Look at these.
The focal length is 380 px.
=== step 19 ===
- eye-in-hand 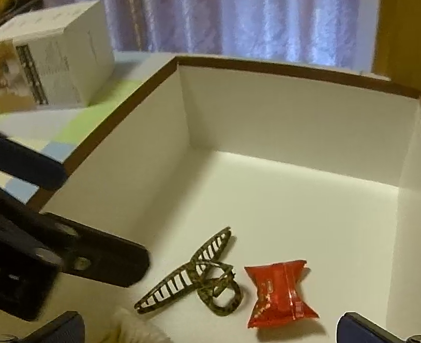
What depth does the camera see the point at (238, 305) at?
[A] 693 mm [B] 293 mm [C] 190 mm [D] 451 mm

[B]

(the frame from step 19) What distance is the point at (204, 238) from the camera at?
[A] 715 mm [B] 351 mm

[B]

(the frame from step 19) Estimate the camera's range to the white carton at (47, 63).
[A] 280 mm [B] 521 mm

[B]

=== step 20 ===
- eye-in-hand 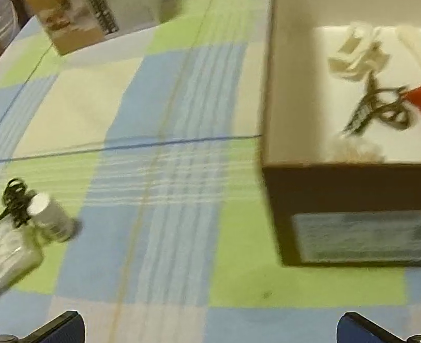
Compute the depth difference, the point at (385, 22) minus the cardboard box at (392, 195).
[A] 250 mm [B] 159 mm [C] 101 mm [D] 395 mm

[A]

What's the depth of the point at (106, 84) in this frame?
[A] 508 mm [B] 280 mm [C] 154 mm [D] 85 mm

[A]

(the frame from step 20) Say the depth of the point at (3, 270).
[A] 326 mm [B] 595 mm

[A]

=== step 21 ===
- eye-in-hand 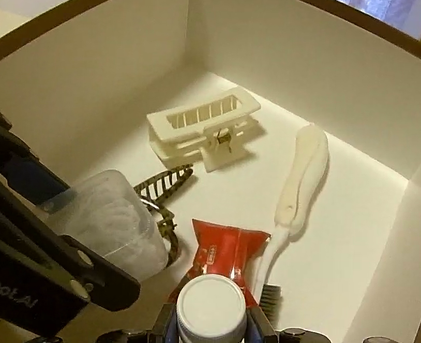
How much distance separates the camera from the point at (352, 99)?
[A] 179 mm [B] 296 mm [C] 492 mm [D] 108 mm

[B]

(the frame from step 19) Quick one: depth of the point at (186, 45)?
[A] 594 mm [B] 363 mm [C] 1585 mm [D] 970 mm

[C]

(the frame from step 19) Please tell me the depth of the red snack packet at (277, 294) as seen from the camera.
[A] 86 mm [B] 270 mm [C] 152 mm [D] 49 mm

[B]

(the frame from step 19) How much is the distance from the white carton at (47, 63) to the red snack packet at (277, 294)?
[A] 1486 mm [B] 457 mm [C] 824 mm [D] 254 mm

[B]

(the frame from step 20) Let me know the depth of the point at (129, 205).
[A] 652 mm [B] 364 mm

[B]

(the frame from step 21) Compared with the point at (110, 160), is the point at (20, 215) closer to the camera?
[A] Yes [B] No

[A]

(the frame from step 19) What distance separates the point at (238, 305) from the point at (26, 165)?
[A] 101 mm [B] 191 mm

[B]

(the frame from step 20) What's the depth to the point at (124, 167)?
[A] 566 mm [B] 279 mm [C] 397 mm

[C]

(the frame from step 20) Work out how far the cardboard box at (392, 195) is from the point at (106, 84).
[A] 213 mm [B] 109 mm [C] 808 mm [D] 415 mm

[D]

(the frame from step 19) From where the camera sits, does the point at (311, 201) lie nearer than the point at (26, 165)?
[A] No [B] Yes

[A]

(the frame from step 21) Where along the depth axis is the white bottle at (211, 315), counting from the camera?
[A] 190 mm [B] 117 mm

[B]

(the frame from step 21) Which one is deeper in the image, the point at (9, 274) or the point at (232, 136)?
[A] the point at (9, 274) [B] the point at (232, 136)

[B]

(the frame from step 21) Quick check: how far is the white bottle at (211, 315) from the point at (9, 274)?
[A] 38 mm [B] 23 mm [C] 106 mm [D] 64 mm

[D]

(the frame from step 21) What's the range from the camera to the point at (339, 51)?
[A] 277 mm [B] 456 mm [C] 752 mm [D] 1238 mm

[A]

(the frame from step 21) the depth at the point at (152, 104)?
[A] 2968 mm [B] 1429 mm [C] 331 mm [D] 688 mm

[C]

